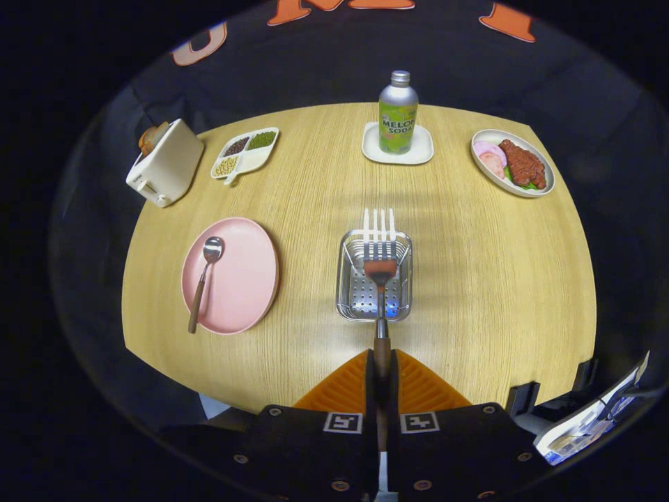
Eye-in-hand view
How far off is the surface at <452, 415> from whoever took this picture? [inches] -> Depth: 2.1 inches.
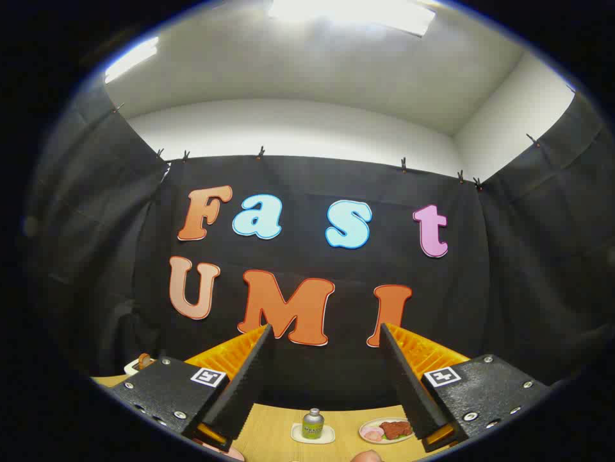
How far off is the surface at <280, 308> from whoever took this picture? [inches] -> Depth: 28.6 inches.
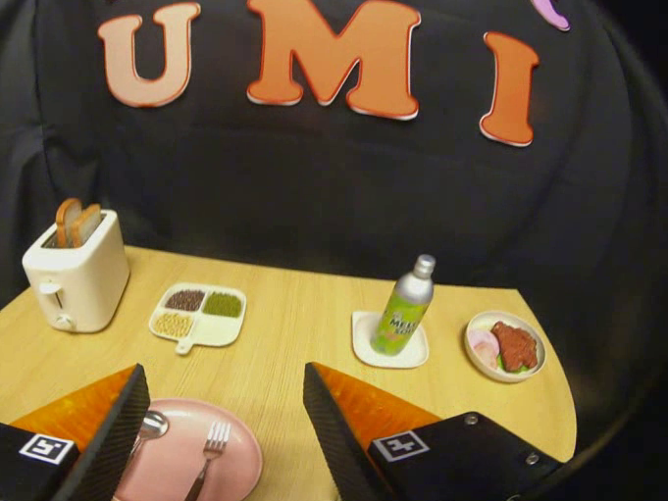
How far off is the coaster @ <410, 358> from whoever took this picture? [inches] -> Depth: 20.3 inches.
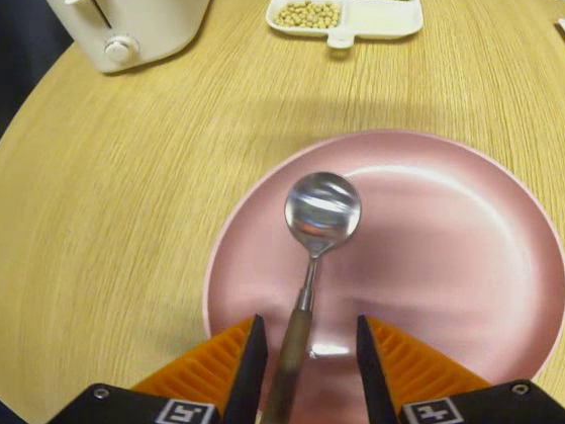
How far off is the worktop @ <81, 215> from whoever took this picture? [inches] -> Depth: 9.6 inches.
